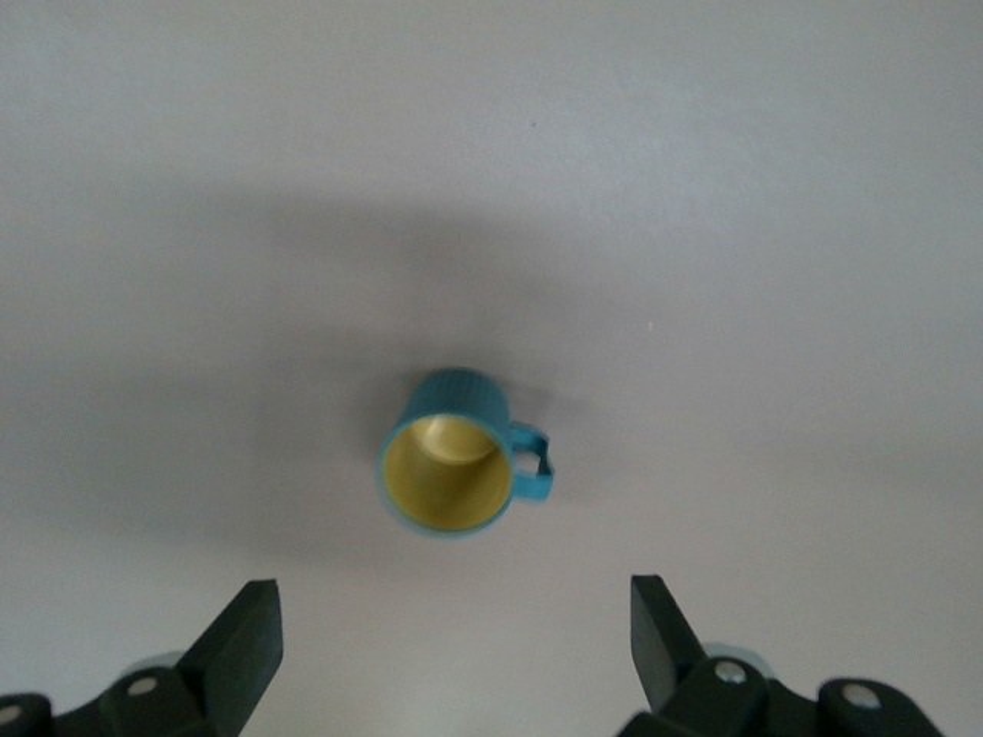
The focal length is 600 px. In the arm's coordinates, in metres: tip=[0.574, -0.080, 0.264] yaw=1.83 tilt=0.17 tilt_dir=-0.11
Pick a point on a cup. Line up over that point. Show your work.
Cup: at (449, 455)
Going straight down, the gripper lands at: (499, 351)
Gap right in the picture: about -0.038 m
Gap up in the picture: about -0.079 m
Picture right, in the arm's axes = (cos(yaw), sin(yaw)) = (cos(1.83), sin(1.83)) = (-0.256, 0.967)
Picture up, in the arm's axes = (-sin(yaw), cos(yaw)) = (-0.967, -0.256)
Move = gap right * picture right + gap up * picture up = -0.038 * (-0.256, 0.967) + (-0.079) * (-0.967, -0.256) = (0.086, -0.017) m
New position = tip + move = (0.574, -0.080) + (0.086, -0.017) = (0.660, -0.097) m
Distance to move = sqrt(0.086^2 + (-0.017)^2) = 0.088 m
Lined up to begin with (within 0.02 m)? 0.088 >= 0.02, so no
